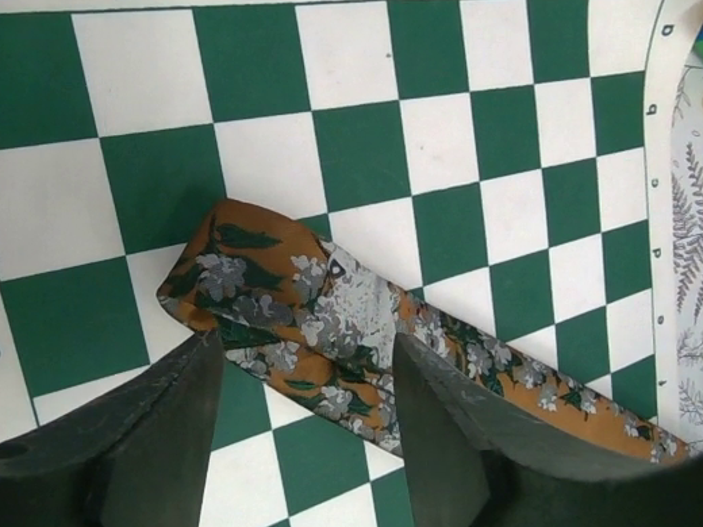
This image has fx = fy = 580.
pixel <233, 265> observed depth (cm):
16.5
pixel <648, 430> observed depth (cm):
31.1
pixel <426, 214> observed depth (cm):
23.8
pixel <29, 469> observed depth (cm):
5.9
